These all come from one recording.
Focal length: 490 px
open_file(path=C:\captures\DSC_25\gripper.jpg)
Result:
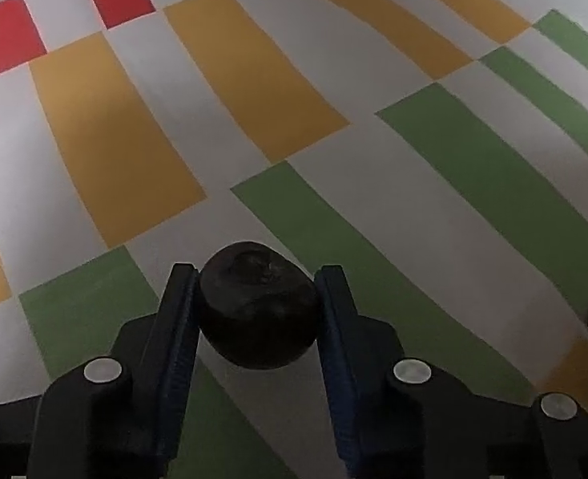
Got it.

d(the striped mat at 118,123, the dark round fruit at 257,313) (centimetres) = 10.7
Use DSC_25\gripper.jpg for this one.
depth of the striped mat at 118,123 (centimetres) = 17.4
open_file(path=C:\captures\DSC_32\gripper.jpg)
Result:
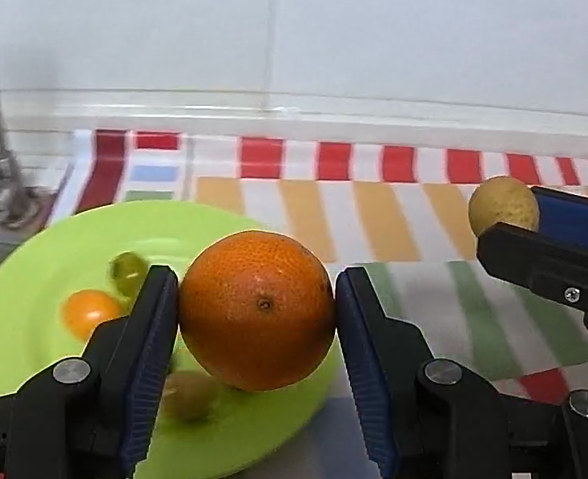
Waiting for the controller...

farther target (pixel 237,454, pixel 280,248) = pixel 237,454
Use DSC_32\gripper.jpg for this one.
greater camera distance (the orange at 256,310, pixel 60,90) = pixel 60,90
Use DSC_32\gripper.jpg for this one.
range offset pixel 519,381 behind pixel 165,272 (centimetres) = 17.3
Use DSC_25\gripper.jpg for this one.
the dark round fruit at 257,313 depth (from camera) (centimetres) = 10.6
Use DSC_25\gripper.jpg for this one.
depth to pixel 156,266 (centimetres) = 14.6
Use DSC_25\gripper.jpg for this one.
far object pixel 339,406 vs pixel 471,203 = pixel 471,203
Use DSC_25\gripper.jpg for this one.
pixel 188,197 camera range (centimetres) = 16.0
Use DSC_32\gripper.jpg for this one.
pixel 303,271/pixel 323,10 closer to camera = pixel 303,271
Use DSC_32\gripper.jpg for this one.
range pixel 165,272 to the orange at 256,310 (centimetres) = 2.4
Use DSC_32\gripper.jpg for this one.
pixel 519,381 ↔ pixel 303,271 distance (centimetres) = 23.8
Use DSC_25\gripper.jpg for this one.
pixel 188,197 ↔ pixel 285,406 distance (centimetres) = 7.5
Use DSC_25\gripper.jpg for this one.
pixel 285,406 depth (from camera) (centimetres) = 12.9
